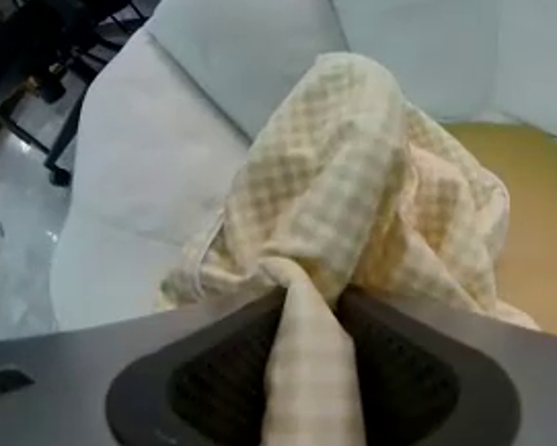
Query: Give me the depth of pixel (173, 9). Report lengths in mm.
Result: About 319 millimetres
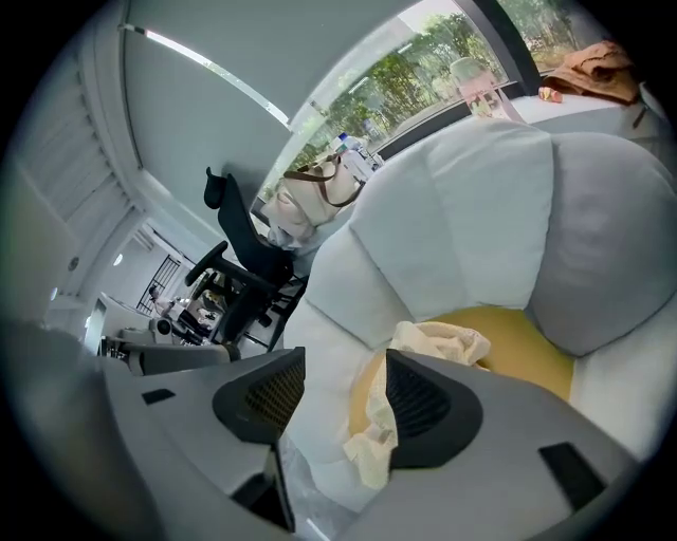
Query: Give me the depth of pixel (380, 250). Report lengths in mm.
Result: About 379 millimetres
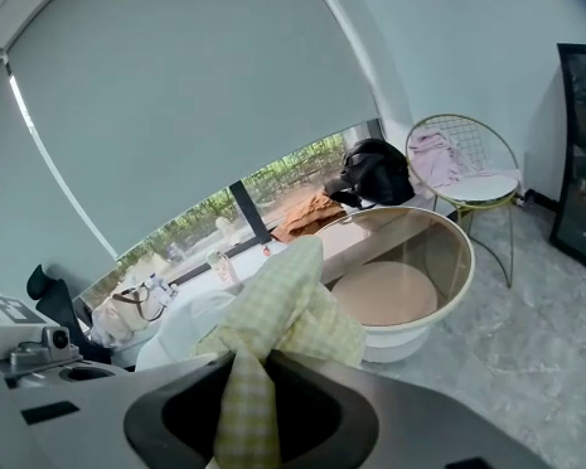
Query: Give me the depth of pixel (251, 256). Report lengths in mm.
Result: About 1066 millimetres
